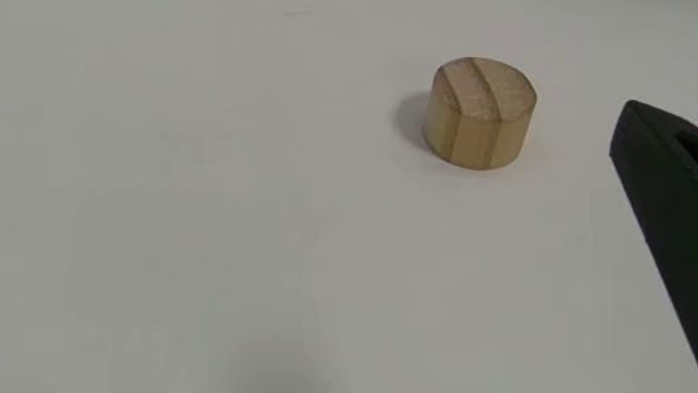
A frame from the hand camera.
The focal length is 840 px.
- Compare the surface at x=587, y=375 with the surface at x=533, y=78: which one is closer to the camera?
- That would be the surface at x=587, y=375.
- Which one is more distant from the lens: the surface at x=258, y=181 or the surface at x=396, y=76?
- I'd go with the surface at x=396, y=76.
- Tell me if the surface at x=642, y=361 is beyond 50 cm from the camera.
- no
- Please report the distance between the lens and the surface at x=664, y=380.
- The camera is 22.2 cm from the surface at x=664, y=380.
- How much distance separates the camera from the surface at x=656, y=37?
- Looks like 33.6 cm.
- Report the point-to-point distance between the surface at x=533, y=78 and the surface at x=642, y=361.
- Estimated: 11.9 cm.
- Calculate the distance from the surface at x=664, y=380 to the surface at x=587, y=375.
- About 1.9 cm, straight-line.
